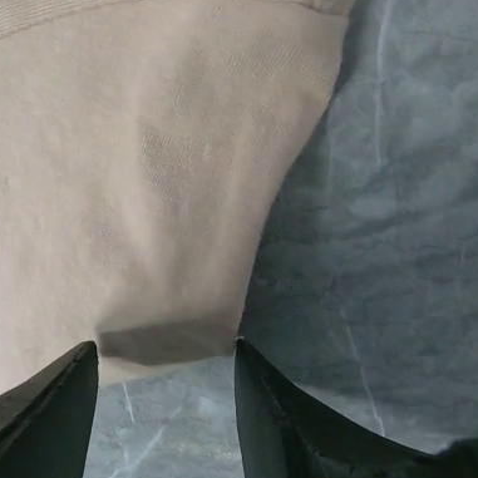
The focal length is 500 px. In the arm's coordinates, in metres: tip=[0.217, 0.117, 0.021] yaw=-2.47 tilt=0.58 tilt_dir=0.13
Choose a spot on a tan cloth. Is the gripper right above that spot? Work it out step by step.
Tan cloth: pixel (53, 167)
Where the gripper would land: (172, 345)
Offset right in the picture: about -0.044 m
Offset up in the picture: about 0.048 m
Picture right, in the arm's axes = (cos(yaw), sin(yaw)) = (cos(-2.47), sin(-2.47)) = (-0.783, -0.622)
Picture up, in the arm's axes = (-sin(yaw), cos(yaw)) = (0.622, -0.783)
Move = offset right * picture right + offset up * picture up = -0.044 * (-0.783, -0.622) + 0.048 * (0.622, -0.783) = (0.064, -0.010) m
Target = tip + move = (0.217, 0.117) + (0.064, -0.010) = (0.281, 0.107) m
Distance to move = sqrt(0.064^2 + (-0.010)^2) = 0.065 m
Lined up (within 0.02 m)? 0.065 >= 0.02, so no
